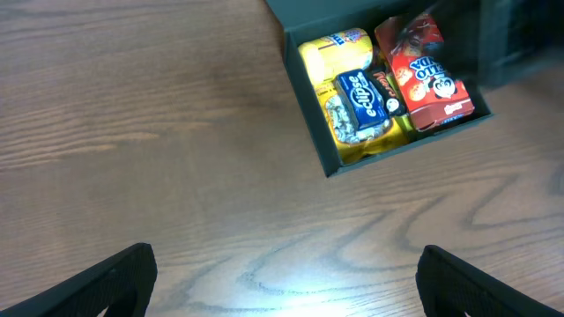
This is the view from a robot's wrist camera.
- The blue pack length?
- Maybe 3.1in.
